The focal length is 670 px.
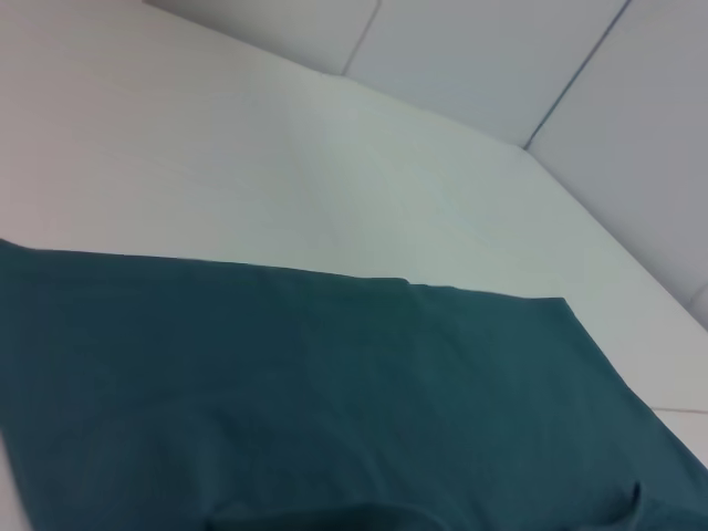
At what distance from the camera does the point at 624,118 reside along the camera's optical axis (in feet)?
3.407

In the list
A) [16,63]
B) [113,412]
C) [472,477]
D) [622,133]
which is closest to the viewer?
[113,412]

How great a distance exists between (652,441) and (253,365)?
0.353 metres

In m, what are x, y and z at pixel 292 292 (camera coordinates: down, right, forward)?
(0.015, -0.037, 0.461)

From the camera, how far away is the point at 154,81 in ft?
2.042

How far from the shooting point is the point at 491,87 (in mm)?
1056

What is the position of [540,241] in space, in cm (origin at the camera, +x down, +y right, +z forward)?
(-3.5, 23.7, 82.6)

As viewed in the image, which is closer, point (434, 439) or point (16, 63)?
point (434, 439)

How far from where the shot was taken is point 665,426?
0.583 m

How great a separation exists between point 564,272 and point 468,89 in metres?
0.389

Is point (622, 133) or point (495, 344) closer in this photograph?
point (495, 344)

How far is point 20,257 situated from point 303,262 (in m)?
0.199

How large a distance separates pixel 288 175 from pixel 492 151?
1.734 feet

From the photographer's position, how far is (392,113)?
0.928m

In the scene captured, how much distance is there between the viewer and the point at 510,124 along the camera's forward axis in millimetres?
1121

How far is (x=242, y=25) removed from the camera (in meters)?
0.838

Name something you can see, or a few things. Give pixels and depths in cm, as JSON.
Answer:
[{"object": "shirt", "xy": [331, 398], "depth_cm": 39.4}]

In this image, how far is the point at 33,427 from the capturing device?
0.935ft
